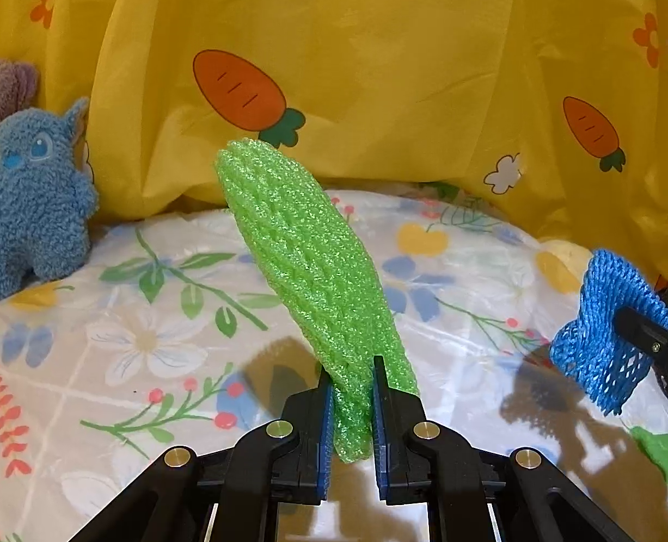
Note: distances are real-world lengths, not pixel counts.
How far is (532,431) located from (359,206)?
31.4cm

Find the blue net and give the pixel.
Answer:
(602, 331)

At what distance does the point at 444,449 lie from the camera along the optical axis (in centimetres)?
6.7

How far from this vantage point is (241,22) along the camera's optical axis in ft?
0.980

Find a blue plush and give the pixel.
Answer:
(25,201)

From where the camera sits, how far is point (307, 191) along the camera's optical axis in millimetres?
113

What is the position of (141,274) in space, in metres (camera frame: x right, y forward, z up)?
(-0.189, 0.286, -0.002)

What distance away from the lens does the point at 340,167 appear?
0.403m

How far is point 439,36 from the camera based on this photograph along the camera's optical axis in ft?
0.891

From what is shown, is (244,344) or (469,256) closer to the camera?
(244,344)

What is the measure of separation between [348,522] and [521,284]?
303 mm

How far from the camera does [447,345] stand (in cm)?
25.6

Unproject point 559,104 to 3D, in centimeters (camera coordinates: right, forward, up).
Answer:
(36.9, 40.6, 28.6)

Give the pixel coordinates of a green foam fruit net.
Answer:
[314,266]

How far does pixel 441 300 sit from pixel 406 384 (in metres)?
0.202

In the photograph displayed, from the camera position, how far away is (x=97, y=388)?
18.2cm

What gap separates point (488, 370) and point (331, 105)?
1.074 ft

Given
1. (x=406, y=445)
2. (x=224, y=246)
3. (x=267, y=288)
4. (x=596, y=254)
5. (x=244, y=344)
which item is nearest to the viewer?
(x=406, y=445)

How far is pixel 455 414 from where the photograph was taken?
0.200m

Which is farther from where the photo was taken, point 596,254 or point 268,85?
point 268,85

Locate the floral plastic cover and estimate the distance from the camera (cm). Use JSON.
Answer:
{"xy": [151, 331], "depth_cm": 23.6}
